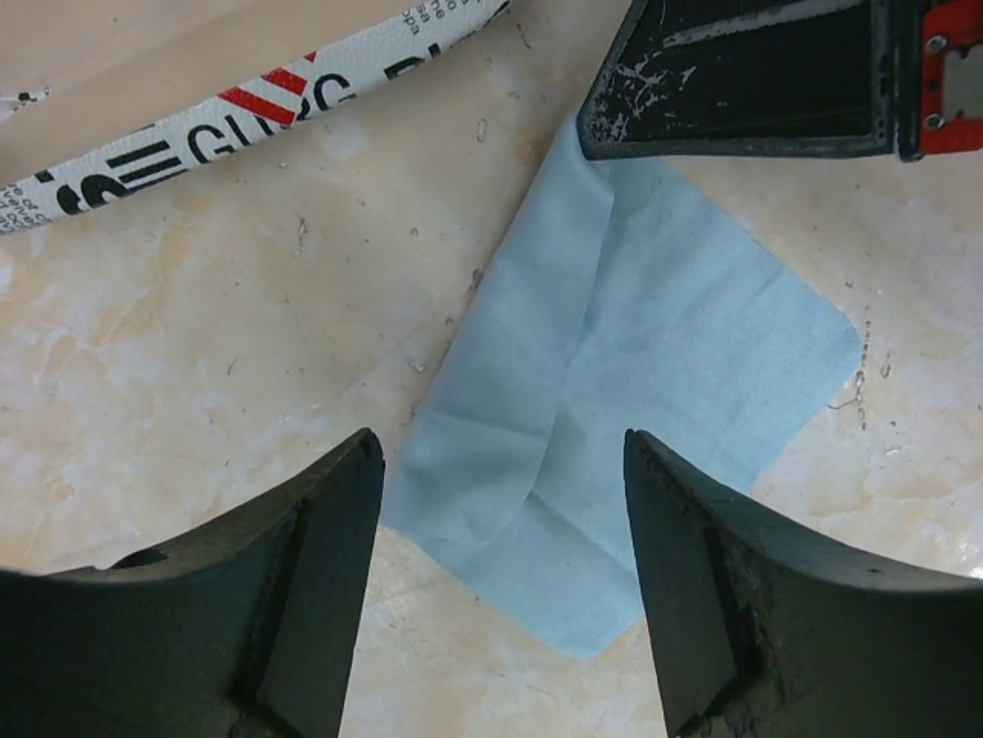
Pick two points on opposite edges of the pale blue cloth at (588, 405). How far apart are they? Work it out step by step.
True size ≈ 13.6 cm
Opposite edges: (458, 576), (731, 218)
Size in pixels = √((731 − 458)² + (576 − 218)²) = 450 px
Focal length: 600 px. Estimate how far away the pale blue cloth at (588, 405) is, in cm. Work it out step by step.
Distance = focal length × true size / size in pixels = 600 × 13.6 / 450 = 18.1 cm
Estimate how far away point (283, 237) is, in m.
0.179
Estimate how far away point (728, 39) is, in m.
0.117
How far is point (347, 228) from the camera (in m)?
0.178
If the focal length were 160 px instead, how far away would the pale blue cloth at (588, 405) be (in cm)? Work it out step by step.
Distance = focal length × true size / size in pixels = 160 × 13.6 / 450 = 4.8 cm
